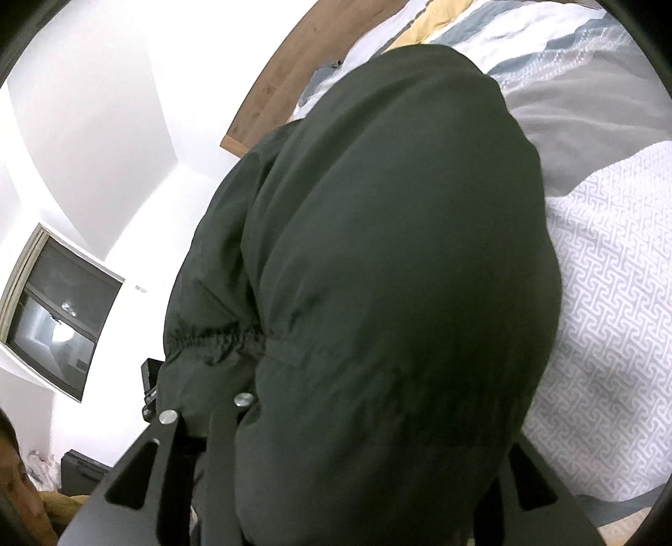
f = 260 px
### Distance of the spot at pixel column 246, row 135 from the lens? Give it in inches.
About 60.3 in.

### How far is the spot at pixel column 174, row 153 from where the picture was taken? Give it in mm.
About 1709 mm.

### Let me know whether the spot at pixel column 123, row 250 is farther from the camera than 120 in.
No.

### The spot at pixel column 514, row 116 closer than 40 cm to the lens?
Yes.

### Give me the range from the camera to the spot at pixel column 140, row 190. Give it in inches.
About 58.3 in.

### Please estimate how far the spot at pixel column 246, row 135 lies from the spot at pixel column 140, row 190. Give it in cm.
About 91.9 cm.

